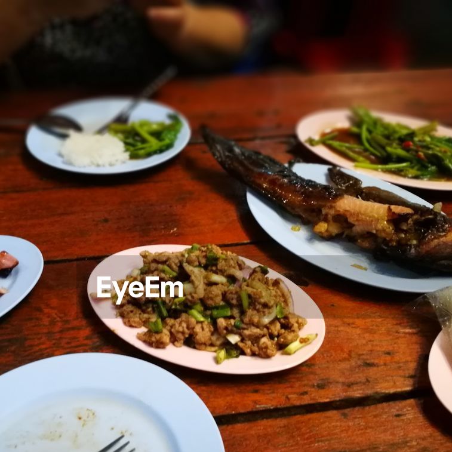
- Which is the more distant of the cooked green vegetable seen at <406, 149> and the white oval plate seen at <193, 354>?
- the cooked green vegetable
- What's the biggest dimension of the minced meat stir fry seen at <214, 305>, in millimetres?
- 166mm
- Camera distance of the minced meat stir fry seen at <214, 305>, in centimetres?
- 51.0cm
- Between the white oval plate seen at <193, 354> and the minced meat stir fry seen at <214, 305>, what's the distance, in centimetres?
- 5.0cm
